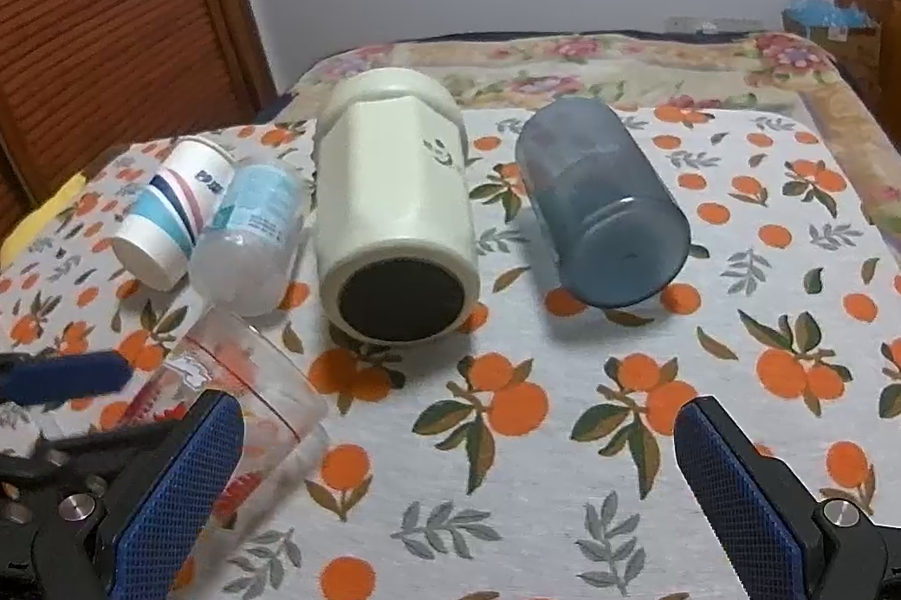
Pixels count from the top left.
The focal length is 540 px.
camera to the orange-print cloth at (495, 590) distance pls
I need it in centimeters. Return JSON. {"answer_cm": 15.4}
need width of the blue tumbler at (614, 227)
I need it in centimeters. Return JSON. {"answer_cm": 5.8}
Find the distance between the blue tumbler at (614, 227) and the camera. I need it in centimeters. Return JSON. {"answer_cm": 21.5}
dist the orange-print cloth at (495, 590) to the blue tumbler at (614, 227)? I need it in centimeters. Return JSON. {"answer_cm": 14.9}
